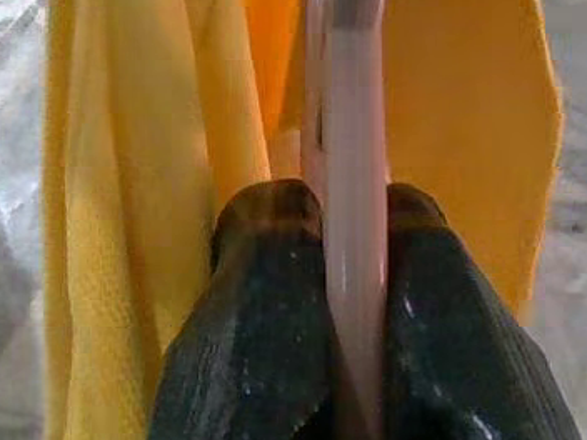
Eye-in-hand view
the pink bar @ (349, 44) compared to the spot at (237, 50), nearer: pink bar @ (349, 44)
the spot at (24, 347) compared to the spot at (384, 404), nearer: spot at (384, 404)
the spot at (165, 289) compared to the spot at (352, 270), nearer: spot at (352, 270)
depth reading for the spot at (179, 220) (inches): 3.6
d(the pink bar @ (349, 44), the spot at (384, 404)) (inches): 1.5
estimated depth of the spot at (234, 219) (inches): 3.0
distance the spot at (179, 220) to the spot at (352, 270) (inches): 1.3
